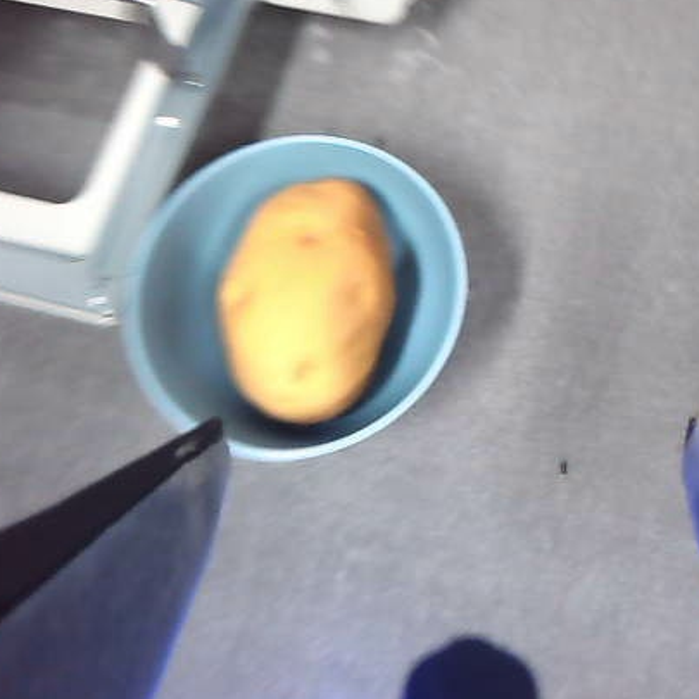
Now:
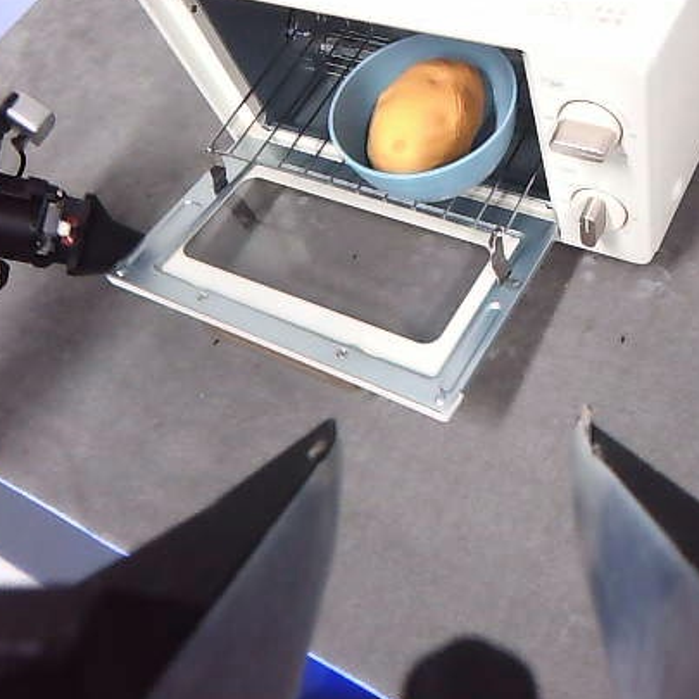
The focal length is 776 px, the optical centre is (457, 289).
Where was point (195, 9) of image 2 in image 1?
out of view
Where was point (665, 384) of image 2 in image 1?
[445, 196]
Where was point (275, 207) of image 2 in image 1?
out of view
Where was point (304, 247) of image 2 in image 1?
out of view
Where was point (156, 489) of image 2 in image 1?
out of view
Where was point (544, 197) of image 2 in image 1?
out of view
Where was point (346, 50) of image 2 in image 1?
out of view
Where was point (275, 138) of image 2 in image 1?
out of view
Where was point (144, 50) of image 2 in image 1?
out of view
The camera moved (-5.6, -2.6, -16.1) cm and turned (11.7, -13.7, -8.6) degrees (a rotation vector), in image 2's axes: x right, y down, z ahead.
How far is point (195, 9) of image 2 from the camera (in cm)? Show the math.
In image 1: out of view, so can't triangulate
Depth ≈ 52.1 cm
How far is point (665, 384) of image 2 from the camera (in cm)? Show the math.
In image 1: (445, 196)
Lens distortion: small
With the camera's turn undone = (445, 196) rotated by (-11.7, 13.7, 8.6) degrees = (636, 368)
Parallax in x = 636 − 665 = -29 px
Pixels from centre = 636 − 457 = 179 px
Depth = (focal length × move right − pixels from centre × move ahead) ÷ parallax = (776 × (-5.6) − 179 × (-16.1)) ÷ (-29) = (-4345.6 − (-2881.9)) ÷ (-29) = -1463.7 ÷ (-29) = 50.5 cm
